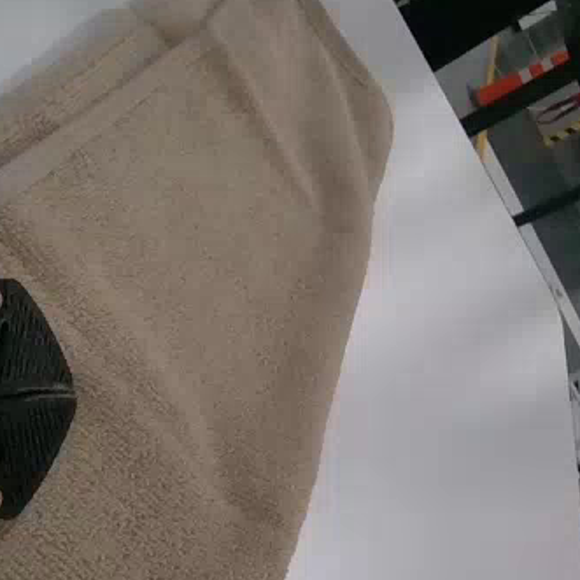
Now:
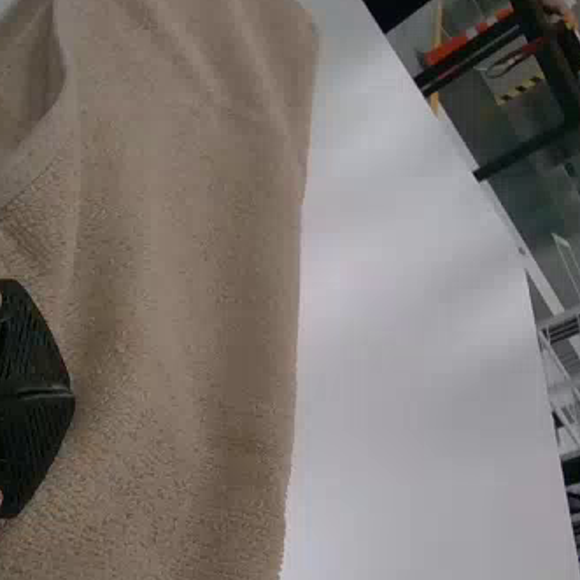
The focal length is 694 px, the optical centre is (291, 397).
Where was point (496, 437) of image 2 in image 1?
[519, 513]
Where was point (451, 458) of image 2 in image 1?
[469, 539]
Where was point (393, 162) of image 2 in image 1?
[434, 214]
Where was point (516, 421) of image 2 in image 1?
[541, 494]
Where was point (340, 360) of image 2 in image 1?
[360, 433]
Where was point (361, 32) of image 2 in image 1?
[412, 77]
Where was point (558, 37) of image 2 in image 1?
out of view
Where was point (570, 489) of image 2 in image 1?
out of view
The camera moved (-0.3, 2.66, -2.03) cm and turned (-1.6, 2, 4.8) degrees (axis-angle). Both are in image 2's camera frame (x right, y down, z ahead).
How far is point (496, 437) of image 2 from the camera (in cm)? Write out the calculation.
Same point in image 1: (519, 513)
Lens distortion: small
Corrected for the turn = (519, 513) rotated by (1.6, -2, -4.8) degrees = (500, 474)
Parallax in y = 474 - 437 = 37 px
Pixels from centre = 474 - 397 = 77 px
Depth = (focal length · move down - pixels from centre · move ahead) / parallax = (694 · 2.66 - 77 · (-2.03)) / 37 = (1846.04 - (-156.31)) / 37 = 2002.35 / 37 = 54.1 cm
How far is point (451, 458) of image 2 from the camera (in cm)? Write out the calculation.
Same point in image 1: (469, 539)
Lens distortion: small
Corrected for the turn = (469, 539) rotated by (1.6, -2, -4.8) degrees = (453, 504)
Parallax in y = 504 - 458 = 46 px
Pixels from centre = 504 - 397 = 107 px
Depth = (focal length · move down - pixels from centre · move ahead) / parallax = (694 · 2.66 - 107 · (-2.03)) / 46 = (1846.04 - (-217.21)) / 46 = 2063.25 / 46 = 44.9 cm
